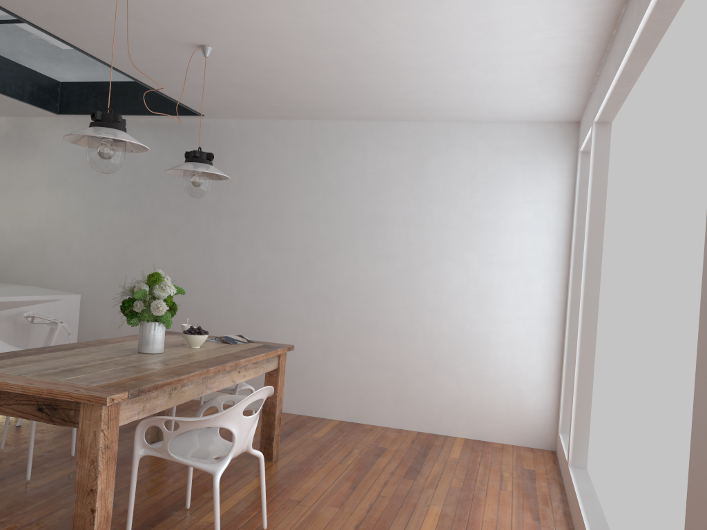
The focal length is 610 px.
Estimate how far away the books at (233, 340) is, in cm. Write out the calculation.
Edges: (208, 339), (250, 339)
Actual size ≈ 27.1 cm
Size in pixels = 250 − 208 = 42 px
Distance from the camera = focal length × actual size ÷ size in pixels = 610 × 27.1 ÷ 42 = 393.6 cm
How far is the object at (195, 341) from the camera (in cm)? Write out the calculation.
Edges: (183, 335), (208, 336)
Actual size ≈ 14.7 cm
Size in pixels = √((208 − 183)² + (336 − 335)²) = 25 px
Distance from the camera = focal length × actual size ÷ size in pixels = 610 × 14.7 ÷ 25 = 358.7 cm
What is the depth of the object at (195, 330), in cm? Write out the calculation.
Edges: (183, 331), (208, 333)
Actual size ≈ 15.0 cm
Size in pixels = √((208 − 183)² + (333 − 331)²) = 25 px
Distance from the camera = focal length × actual size ÷ size in pixels = 610 × 15.0 ÷ 25 = 366.0 cm
